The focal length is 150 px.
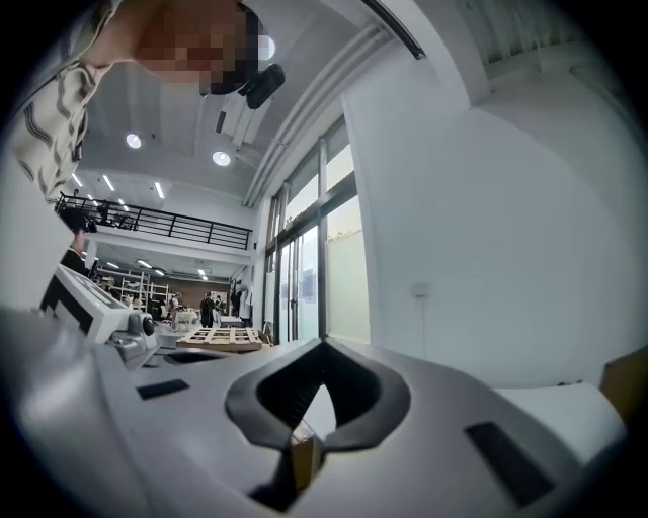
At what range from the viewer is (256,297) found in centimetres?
382.4

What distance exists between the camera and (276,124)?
300.7 cm

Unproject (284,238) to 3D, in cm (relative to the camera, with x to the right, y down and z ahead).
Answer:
(-88.8, -49.5, 320.3)

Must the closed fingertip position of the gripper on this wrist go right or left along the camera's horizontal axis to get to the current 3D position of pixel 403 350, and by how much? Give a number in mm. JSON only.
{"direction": "right", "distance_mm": 491}

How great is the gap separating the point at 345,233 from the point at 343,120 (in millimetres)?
2402

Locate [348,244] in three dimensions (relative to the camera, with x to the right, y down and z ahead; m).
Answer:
(0.282, -0.203, 1.811)

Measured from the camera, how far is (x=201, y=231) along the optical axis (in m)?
4.107

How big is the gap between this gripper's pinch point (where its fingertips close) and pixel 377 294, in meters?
1.003

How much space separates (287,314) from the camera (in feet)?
8.699

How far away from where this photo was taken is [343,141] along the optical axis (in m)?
2.275

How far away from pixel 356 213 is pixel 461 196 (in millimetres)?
1194

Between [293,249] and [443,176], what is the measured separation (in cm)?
253.1

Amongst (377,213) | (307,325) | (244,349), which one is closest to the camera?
(244,349)

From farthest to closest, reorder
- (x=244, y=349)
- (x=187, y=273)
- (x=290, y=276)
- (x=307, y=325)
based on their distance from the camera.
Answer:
1. (x=187, y=273)
2. (x=290, y=276)
3. (x=307, y=325)
4. (x=244, y=349)

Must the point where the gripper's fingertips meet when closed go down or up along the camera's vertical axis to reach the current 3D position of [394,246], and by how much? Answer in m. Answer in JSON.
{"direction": "up", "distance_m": 0.154}

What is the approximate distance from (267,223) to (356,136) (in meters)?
3.657

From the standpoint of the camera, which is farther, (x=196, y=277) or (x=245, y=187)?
(x=196, y=277)

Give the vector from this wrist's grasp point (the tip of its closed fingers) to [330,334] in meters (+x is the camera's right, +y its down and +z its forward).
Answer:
(0.074, 0.875, 1.719)

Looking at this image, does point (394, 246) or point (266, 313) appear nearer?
point (394, 246)

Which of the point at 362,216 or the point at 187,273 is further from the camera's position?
the point at 187,273

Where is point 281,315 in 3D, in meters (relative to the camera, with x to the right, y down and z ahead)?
(-0.880, 1.099, 2.951)

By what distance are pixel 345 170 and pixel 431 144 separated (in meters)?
1.470

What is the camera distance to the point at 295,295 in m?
2.567

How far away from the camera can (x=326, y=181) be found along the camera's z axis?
95.51 inches

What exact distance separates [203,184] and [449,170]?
644.1 centimetres

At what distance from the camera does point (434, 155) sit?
771mm

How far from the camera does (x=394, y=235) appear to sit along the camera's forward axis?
3.261 ft
